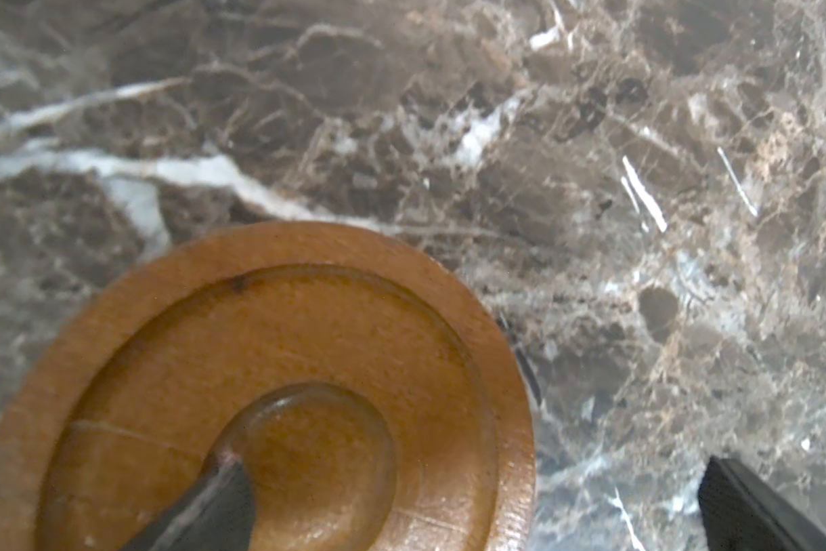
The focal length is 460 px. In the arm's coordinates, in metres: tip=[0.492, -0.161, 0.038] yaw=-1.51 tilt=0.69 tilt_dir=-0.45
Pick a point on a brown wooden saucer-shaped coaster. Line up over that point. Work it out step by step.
Brown wooden saucer-shaped coaster: at (294, 343)
Where the gripper would land: (448, 456)
Offset right in the image ≈ -0.036 m
Offset up in the image ≈ 0.027 m
Image right, in the arm's axes = (cos(yaw), sin(yaw)) = (cos(-1.51), sin(-1.51)) = (0.061, -0.998)
Image up, in the arm's axes = (-sin(yaw), cos(yaw)) = (0.998, 0.061)
Move = offset right × image right + offset up × image up = -0.036 × (0.061, -0.998) + 0.027 × (0.998, 0.061) = (0.025, 0.038) m
New position = tip + move = (0.492, -0.161) + (0.025, 0.038) = (0.517, -0.123) m
Length of the move = √(0.025² + 0.038²) = 0.045 m
Lined up already (within 0.02 m)? 0.045 ≥ 0.02, so no
